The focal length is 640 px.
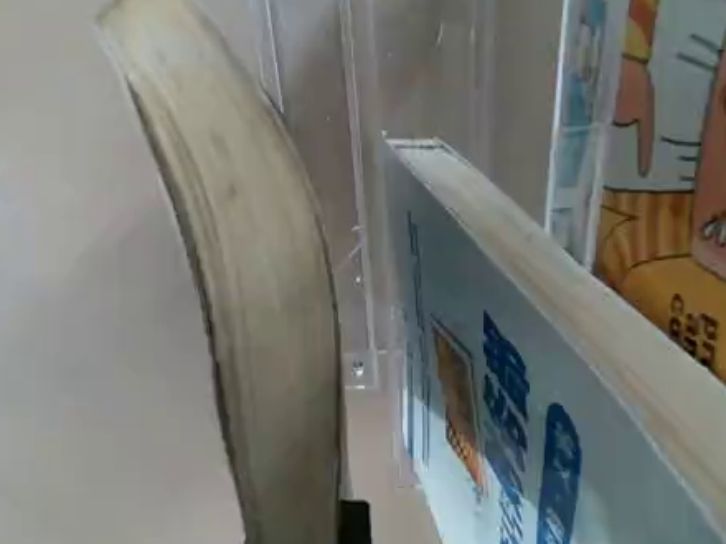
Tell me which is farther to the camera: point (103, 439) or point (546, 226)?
point (103, 439)

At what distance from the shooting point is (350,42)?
1.063 ft

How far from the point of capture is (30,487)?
1.593 ft

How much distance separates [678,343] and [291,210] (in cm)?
8.7

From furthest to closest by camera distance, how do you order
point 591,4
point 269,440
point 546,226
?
point 546,226 → point 591,4 → point 269,440

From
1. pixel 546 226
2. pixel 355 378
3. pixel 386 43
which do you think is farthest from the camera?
pixel 355 378

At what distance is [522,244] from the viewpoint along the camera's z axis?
0.572 ft

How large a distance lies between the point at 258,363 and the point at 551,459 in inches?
3.14

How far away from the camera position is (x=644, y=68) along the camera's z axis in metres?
0.140

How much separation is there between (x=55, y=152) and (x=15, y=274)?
9.0 cm

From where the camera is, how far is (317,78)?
0.332 m

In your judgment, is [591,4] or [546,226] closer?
[591,4]

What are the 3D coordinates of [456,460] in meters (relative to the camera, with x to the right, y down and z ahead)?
(0.036, 0.073, 0.243)

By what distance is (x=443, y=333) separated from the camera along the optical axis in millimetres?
229

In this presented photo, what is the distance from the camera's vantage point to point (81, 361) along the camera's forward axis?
425 mm

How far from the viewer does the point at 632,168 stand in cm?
14.8

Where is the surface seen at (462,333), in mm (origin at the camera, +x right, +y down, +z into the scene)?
(32, 20, 205)

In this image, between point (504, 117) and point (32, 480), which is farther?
point (32, 480)

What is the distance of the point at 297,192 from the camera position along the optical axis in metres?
0.127

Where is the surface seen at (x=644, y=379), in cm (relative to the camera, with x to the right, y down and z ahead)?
(5.4, 2.1, 12.3)

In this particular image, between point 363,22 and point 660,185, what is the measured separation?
0.715ft

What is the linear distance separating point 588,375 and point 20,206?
34.7 centimetres
